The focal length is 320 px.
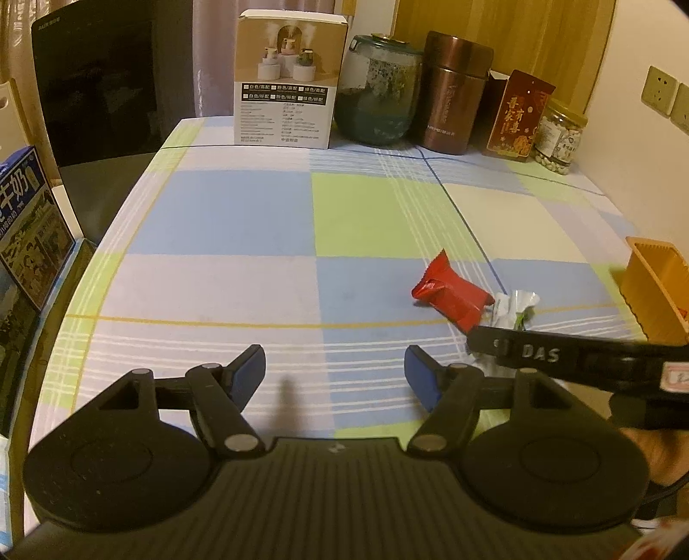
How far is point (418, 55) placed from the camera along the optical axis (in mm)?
367

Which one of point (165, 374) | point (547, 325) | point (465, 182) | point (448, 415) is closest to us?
point (448, 415)

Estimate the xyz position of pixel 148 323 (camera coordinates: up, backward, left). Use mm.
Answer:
(-37, -205, 136)

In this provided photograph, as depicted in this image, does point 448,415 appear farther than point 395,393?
No

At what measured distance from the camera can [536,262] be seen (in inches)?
12.30

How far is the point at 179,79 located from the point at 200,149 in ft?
1.070

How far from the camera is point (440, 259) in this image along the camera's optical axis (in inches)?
9.92

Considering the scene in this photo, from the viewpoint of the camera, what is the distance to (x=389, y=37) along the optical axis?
36.0 cm

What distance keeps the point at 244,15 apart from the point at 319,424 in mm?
419

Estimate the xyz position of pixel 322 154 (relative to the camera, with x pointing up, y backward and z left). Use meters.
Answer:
(0.157, -0.411, 0.017)

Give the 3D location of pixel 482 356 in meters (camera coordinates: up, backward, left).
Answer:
(-0.059, -0.205, -0.104)

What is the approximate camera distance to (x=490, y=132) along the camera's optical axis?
1.520ft

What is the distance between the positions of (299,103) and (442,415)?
15.62 inches

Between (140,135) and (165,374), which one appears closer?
(165,374)

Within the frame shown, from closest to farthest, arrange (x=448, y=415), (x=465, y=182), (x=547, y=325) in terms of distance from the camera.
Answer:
(x=448, y=415)
(x=547, y=325)
(x=465, y=182)

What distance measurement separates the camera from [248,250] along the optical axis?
0.270 m

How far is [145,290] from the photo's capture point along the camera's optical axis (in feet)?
0.736

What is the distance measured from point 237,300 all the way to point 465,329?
174 mm

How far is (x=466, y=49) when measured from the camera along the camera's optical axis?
14.00 inches

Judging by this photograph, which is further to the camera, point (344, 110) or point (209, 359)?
point (344, 110)

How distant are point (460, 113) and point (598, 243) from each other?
294 mm

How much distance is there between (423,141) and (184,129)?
1.252 ft

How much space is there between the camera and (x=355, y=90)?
399mm
